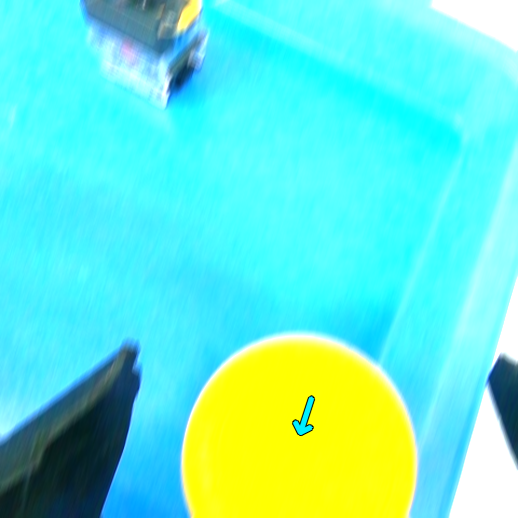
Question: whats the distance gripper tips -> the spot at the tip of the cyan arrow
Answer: 30 millimetres

